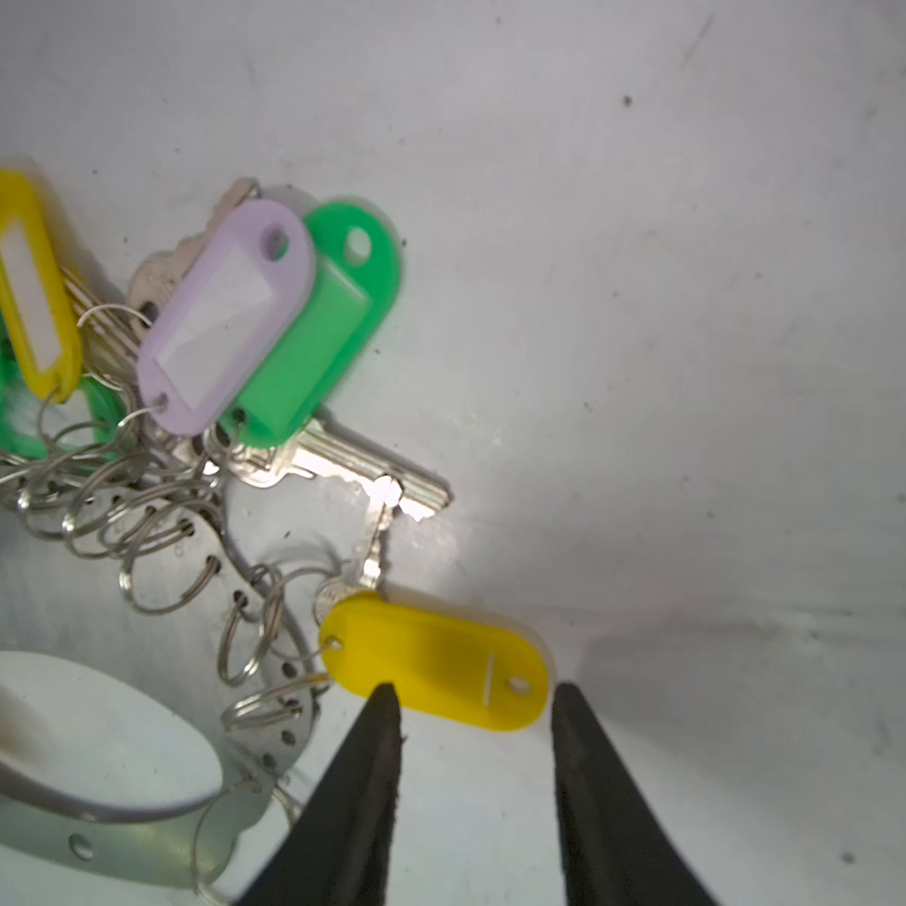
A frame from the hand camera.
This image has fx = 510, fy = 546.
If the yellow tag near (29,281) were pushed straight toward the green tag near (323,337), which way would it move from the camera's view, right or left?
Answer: right
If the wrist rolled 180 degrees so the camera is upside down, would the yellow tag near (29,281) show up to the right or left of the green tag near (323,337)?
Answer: right
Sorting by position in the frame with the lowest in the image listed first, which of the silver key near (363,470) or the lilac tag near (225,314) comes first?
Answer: the silver key
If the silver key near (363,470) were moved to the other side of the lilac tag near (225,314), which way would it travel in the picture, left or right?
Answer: left
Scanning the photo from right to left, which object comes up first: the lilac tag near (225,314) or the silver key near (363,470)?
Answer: the silver key
